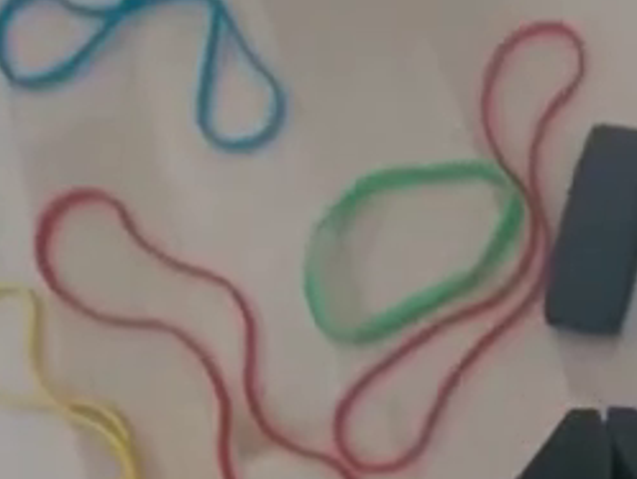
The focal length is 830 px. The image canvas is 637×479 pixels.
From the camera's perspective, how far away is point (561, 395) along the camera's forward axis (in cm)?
21.1

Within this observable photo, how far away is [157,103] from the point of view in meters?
0.297

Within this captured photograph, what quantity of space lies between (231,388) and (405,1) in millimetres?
134

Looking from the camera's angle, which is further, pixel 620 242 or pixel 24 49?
pixel 24 49

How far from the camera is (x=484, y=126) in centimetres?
25.0

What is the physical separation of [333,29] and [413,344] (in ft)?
0.364

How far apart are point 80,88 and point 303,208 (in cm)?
9.7

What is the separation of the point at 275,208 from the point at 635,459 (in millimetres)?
192

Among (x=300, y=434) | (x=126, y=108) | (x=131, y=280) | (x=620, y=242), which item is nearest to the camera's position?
(x=620, y=242)

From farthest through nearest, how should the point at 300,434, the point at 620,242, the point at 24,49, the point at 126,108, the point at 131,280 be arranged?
the point at 24,49, the point at 126,108, the point at 131,280, the point at 300,434, the point at 620,242

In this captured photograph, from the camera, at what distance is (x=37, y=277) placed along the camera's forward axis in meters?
0.288

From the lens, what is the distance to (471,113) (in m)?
0.253

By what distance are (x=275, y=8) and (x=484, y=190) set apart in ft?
0.332

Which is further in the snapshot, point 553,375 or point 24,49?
point 24,49

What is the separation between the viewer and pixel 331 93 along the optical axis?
0.274 meters

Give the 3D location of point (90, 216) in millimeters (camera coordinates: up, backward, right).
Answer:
(6, -290, -69)

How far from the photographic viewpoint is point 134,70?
0.306 meters

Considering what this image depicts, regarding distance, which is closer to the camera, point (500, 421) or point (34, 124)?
point (500, 421)

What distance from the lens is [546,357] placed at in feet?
0.712

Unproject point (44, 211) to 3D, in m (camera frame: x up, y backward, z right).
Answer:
(0.008, -0.297, -0.085)

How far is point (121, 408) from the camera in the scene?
10.22 inches

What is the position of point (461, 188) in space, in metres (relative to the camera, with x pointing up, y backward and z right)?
(0.015, -0.245, 0.043)

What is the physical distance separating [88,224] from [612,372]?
0.565ft
